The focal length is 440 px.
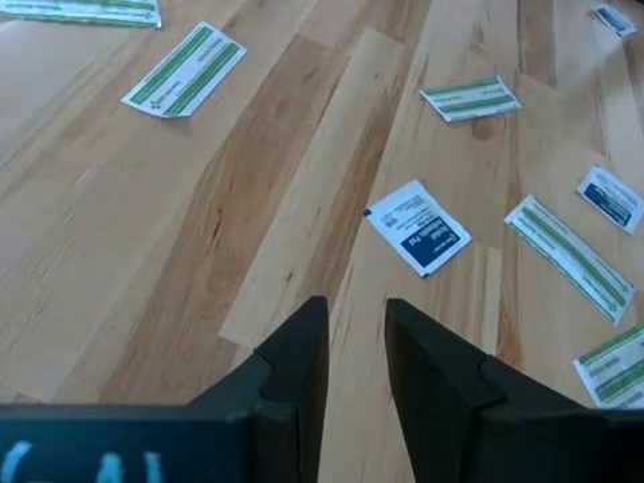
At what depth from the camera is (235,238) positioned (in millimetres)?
213

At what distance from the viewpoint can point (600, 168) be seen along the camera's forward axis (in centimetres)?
33.8

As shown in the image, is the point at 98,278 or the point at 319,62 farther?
the point at 319,62

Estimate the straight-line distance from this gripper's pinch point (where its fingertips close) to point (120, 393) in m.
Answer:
0.110

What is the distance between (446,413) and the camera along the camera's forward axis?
0.227 feet

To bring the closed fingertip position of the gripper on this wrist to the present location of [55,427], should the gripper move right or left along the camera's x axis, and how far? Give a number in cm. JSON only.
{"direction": "left", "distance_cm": 3.2}

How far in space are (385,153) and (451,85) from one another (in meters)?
0.110

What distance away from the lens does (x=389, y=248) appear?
9.32 inches

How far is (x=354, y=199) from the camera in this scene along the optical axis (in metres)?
0.249

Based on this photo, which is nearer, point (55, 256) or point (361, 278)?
point (55, 256)

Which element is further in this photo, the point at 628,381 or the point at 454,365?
the point at 628,381

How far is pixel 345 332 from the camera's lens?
204 mm

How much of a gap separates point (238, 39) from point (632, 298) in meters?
0.307

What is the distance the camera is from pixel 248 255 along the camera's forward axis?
0.691ft

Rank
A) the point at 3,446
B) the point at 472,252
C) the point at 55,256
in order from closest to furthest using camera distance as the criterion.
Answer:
the point at 3,446, the point at 55,256, the point at 472,252

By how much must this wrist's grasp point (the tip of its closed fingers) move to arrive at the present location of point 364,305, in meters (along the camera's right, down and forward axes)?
(0.010, 0.011, 0.105)

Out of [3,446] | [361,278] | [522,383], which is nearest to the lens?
[3,446]

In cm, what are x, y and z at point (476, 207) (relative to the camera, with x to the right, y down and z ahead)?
(9.8, -2.2, 27.4)

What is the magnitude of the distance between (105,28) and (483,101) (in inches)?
10.63

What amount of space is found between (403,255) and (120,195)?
0.482ft

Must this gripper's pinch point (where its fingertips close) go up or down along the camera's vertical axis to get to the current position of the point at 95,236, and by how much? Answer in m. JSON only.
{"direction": "up", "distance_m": 0.022}

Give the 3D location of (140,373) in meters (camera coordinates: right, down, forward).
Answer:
(-0.071, 0.052, 0.169)

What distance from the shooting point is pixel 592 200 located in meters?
0.312

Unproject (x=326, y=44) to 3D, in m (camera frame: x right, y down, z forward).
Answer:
(0.004, -0.145, 0.320)

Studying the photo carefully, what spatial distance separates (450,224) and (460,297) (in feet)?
0.157

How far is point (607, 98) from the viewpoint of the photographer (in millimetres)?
403

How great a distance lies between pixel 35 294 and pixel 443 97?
288mm
